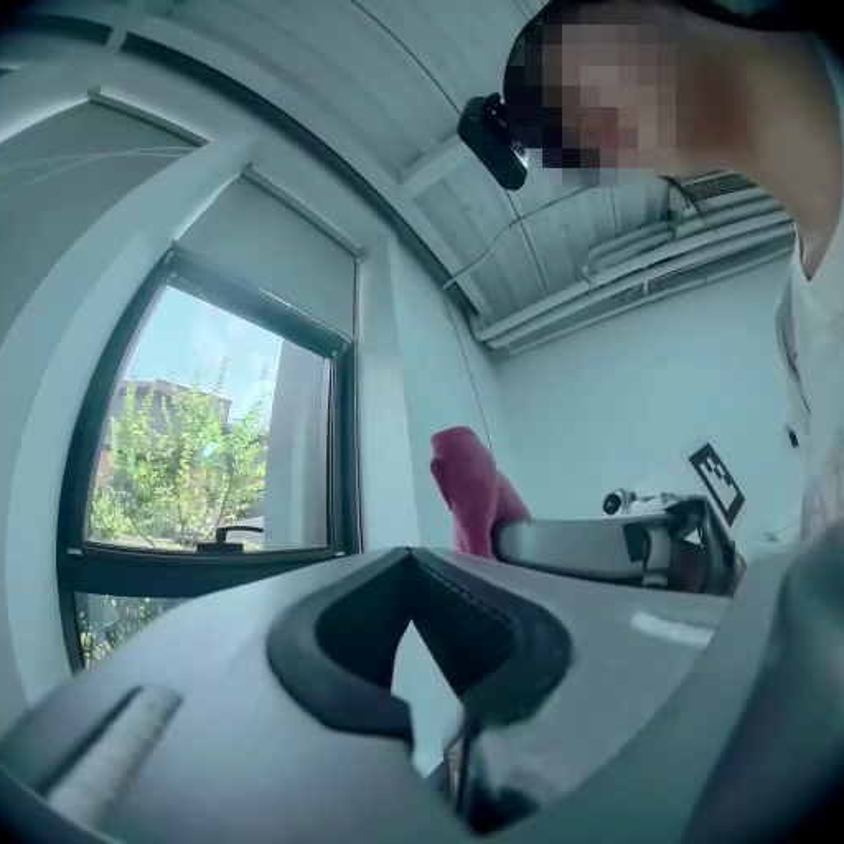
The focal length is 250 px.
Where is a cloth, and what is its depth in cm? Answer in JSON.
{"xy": [473, 485], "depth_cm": 11.8}
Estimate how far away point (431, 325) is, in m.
1.223
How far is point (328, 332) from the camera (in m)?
0.926
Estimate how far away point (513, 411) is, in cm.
204.4
